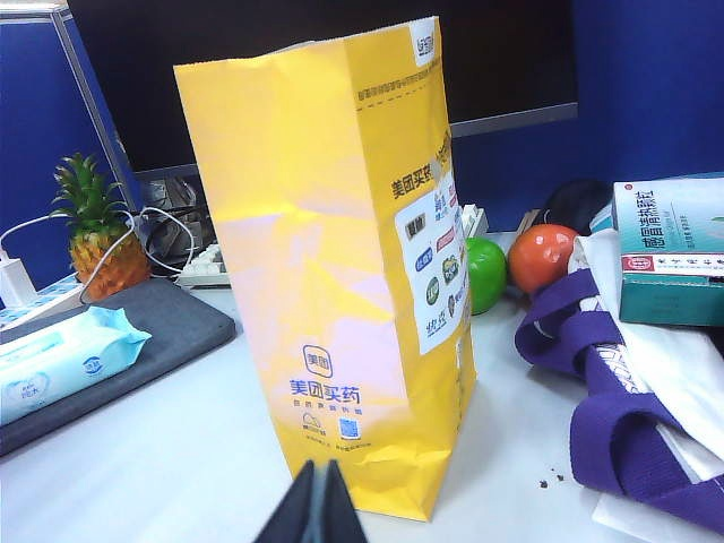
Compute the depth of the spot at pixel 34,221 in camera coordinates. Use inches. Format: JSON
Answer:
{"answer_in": 32.6}
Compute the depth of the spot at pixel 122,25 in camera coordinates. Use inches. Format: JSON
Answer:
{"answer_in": 26.2}
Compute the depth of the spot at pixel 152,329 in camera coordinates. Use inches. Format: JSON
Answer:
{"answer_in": 24.5}
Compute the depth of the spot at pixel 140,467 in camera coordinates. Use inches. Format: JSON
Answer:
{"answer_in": 16.7}
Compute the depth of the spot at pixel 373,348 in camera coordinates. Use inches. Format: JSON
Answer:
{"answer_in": 10.7}
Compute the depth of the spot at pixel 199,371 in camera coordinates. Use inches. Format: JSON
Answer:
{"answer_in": 21.8}
